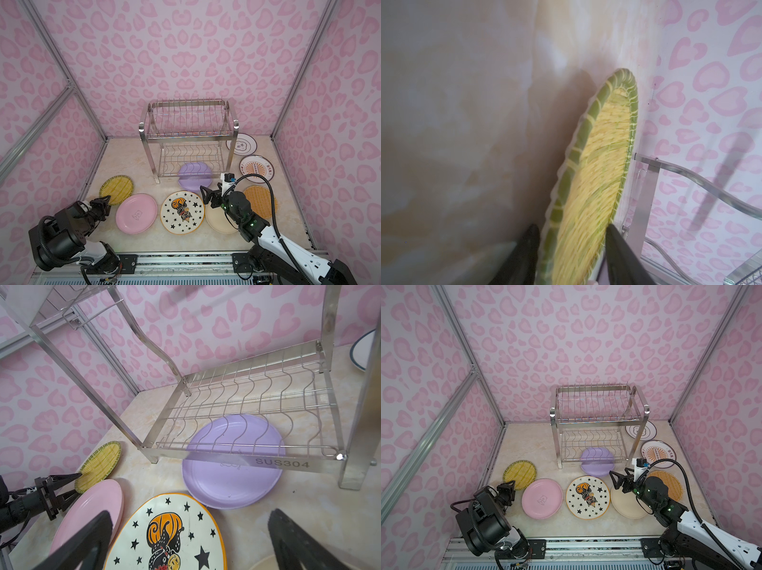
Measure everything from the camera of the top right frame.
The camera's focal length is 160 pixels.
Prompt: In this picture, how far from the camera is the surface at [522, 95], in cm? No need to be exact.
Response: 6 centimetres

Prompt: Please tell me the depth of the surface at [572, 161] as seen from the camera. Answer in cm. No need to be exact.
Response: 7 centimetres

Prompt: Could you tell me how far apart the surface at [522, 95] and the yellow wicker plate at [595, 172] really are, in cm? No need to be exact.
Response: 9 centimetres

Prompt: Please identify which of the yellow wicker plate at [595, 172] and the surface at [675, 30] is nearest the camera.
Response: The yellow wicker plate at [595, 172]

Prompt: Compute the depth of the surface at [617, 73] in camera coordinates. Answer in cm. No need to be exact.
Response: 9 centimetres

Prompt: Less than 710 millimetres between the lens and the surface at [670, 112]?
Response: Yes

